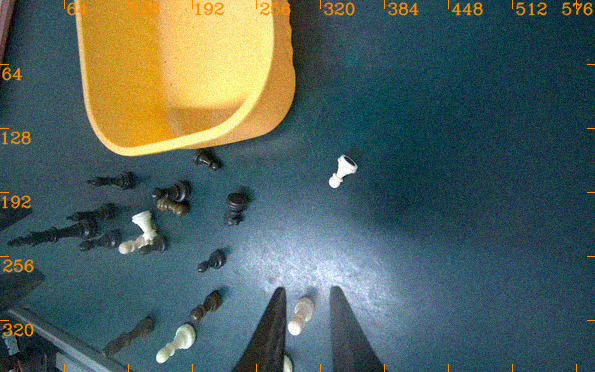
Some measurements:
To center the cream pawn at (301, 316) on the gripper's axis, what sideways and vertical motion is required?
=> Go 0.0 cm left and 7.5 cm down.
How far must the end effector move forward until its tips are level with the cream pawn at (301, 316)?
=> I'd say 4.2 cm.
